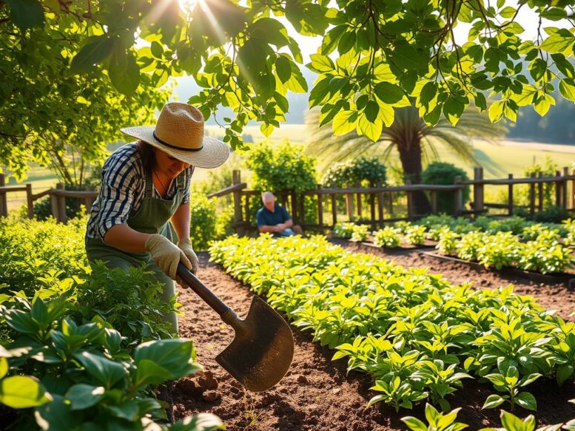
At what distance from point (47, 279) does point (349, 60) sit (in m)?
1.57

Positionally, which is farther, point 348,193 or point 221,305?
point 348,193

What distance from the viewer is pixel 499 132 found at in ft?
54.9

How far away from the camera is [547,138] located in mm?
70998

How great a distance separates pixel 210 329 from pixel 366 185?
882 centimetres

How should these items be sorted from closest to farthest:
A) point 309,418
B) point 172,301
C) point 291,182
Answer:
point 172,301 → point 309,418 → point 291,182

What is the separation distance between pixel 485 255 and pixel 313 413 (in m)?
4.10

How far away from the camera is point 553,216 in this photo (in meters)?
11.9

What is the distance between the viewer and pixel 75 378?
1016 mm

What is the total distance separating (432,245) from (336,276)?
407 centimetres

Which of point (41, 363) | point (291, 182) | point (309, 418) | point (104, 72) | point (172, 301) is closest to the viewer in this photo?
point (41, 363)

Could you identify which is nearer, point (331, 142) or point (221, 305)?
point (221, 305)

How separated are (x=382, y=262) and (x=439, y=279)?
79 cm

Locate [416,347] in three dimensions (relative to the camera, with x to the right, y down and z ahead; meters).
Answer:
(0.76, 0.78, 2.84)

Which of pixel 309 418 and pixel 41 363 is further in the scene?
pixel 309 418

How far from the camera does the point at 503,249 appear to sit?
18.7 ft

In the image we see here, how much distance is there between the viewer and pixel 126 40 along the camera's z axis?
1.40 metres

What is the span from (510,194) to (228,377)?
38.7 feet

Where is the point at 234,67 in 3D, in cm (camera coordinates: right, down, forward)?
(-25, -69, 229)

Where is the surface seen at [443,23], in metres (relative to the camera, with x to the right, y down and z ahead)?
(0.73, -0.90, 2.24)

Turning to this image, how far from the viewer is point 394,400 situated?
91.7 inches

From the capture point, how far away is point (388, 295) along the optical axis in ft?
11.4

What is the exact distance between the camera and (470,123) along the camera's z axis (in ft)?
56.0
